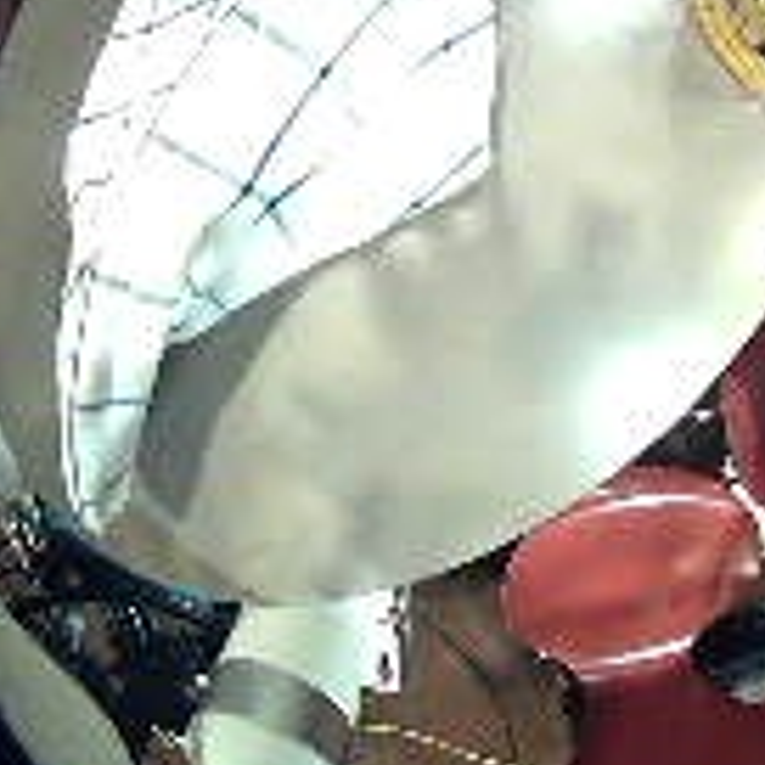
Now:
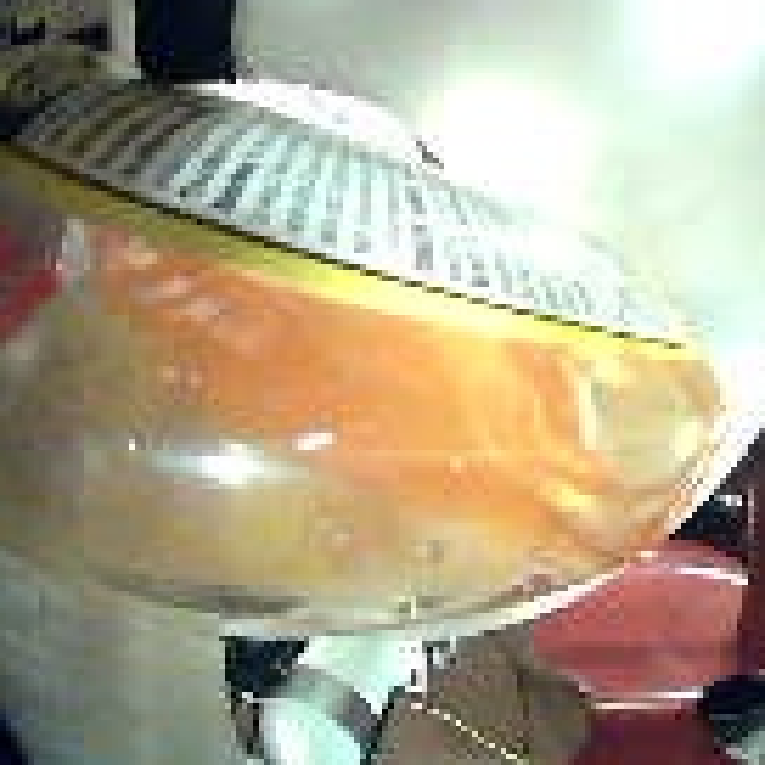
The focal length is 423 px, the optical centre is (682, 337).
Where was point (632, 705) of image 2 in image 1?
[625, 669]
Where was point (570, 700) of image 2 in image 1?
[541, 688]
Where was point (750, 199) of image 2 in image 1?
out of view
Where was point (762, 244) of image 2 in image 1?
out of view
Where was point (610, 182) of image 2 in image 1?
out of view
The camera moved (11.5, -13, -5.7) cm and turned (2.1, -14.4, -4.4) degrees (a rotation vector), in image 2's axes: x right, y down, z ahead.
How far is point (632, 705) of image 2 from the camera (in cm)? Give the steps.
Same point in image 1: (625, 669)
Lens distortion: too large to triangulate
Depth by eye ~ 72.9 cm
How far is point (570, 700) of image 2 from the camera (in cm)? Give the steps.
Same point in image 1: (541, 688)
Lens distortion: too large to triangulate
Depth by eye ~ 101.3 cm
